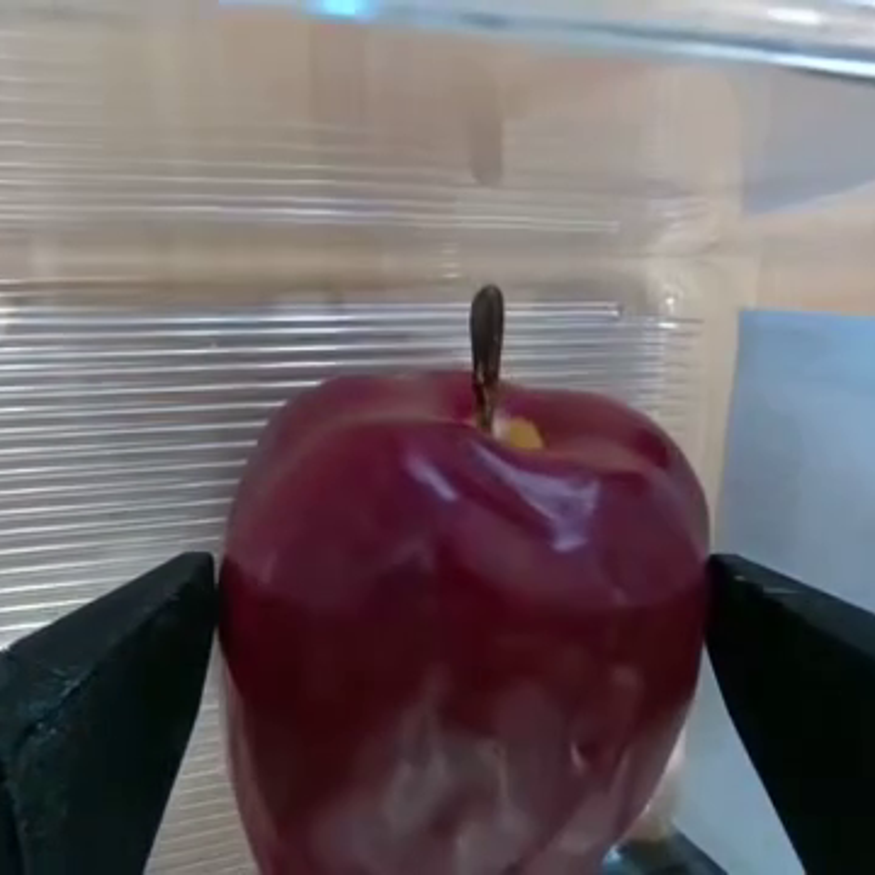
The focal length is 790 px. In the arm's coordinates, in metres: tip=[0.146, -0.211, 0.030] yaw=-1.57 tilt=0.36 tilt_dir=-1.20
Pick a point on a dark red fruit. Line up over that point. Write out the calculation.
Dark red fruit: pixel (463, 645)
Where the gripper would land: (454, 583)
Error right in the picture ≈ -0.008 m
Error up in the picture ≈ 0.002 m
Picture right, in the arm's axes = (cos(yaw), sin(yaw)) = (cos(-1.57), sin(-1.57)) = (0.001, -1.000)
Picture up, in the arm's axes = (-sin(yaw), cos(yaw)) = (1.000, 0.001)
Move = error right × picture right + error up × picture up = -0.008 × (0.001, -1.000) + 0.002 × (1.000, 0.001) = (0.002, 0.008) m
Goal = tip + move = (0.146, -0.211) + (0.002, 0.008) = (0.148, -0.203) m
Length of the move = √(0.002² + 0.008²) = 0.008 m
Lined up to begin with (within 0.02 m)? 0.008 < 0.02, so yes
